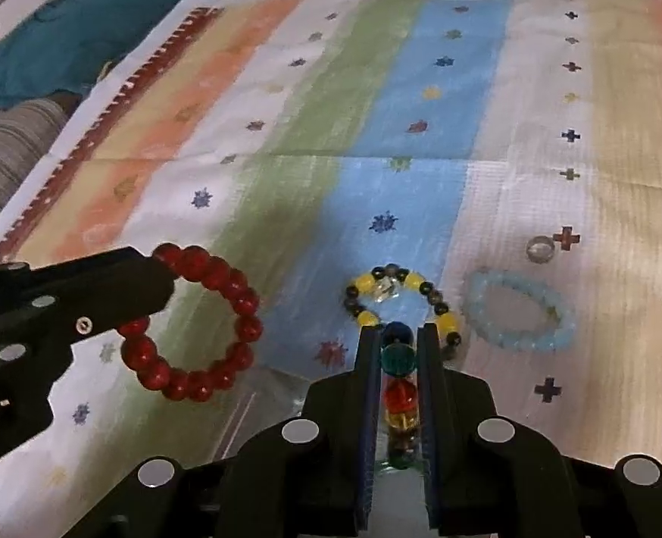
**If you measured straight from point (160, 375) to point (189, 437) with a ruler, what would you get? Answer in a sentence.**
As the crow flies, point (160, 375) to point (189, 437) is 0.177 metres.

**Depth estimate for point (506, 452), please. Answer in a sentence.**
From where the picture was taken, point (506, 452) is about 0.071 metres away.

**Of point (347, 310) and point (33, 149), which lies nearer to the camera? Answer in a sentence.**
Of point (347, 310) and point (33, 149), the camera is closer to point (347, 310).

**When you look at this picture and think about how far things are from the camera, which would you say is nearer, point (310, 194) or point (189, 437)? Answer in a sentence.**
Of point (310, 194) and point (189, 437), the one in front from the camera's view is point (189, 437).

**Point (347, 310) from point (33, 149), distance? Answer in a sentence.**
Taking depth into account, point (347, 310) and point (33, 149) are 0.599 metres apart.

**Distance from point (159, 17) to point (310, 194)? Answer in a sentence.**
From point (310, 194) to point (159, 17) it is 0.632 metres.

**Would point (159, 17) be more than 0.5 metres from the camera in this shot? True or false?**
true

